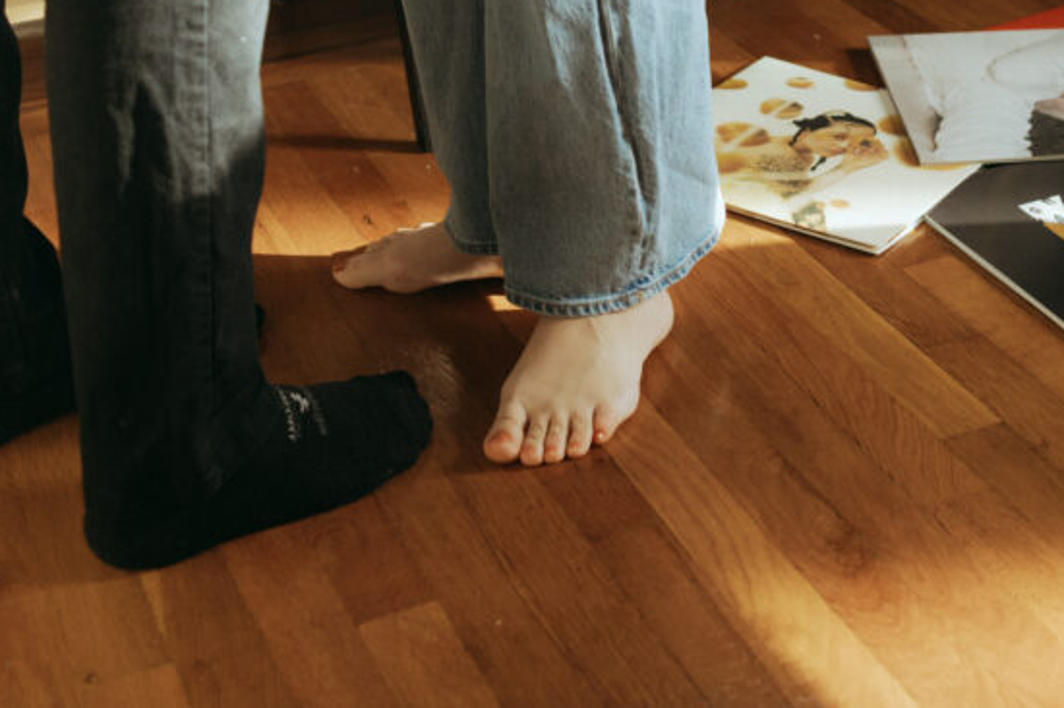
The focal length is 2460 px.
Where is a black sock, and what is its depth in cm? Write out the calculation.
Location: (291, 471)
Edges: (109, 561), (422, 399)
Span in the image = sqrt((422 - 109)^2 + (561 - 399)^2) = 352 px
Actual span ≈ 24.9 cm
Depth = focal length * actual span / span in the image = 2460 * 24.9 / 352 = 174.0 cm
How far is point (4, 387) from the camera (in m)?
1.792
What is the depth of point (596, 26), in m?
1.699
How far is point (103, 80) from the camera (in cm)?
152.8
